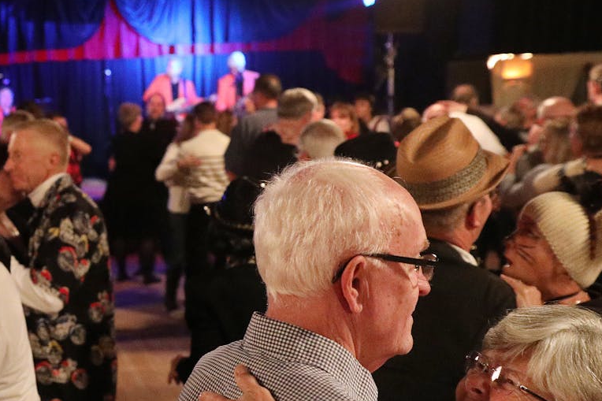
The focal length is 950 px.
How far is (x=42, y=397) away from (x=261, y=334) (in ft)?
6.39

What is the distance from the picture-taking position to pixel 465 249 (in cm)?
211

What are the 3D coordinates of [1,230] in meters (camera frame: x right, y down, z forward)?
(-1.06, 0.10, 3.28)

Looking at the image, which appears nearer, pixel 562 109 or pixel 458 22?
pixel 562 109

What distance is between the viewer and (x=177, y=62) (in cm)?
1446

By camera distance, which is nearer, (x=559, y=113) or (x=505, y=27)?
(x=559, y=113)

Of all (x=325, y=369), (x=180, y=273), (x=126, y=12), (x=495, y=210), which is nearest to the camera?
(x=325, y=369)

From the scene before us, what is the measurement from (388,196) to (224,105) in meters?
12.3

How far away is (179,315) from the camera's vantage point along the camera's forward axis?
7166 millimetres

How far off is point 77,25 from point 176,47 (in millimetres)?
1582

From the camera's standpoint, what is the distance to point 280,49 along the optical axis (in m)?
14.9

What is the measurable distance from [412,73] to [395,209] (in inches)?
432

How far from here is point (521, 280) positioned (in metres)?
2.37

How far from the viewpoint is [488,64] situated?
1068 centimetres

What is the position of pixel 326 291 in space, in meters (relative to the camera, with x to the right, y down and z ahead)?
(0.03, 0.10, 1.10)

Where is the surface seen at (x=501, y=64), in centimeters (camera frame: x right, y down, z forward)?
(211, -144, 1046)

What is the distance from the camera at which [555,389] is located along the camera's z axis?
1305mm

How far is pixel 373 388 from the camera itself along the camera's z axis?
1158mm

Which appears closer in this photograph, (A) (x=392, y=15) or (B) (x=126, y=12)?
(A) (x=392, y=15)

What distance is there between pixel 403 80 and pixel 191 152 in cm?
593

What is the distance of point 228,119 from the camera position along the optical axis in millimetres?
7815

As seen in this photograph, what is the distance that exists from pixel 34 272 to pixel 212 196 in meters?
3.78

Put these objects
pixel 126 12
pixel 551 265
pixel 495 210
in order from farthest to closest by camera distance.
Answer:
1. pixel 126 12
2. pixel 495 210
3. pixel 551 265
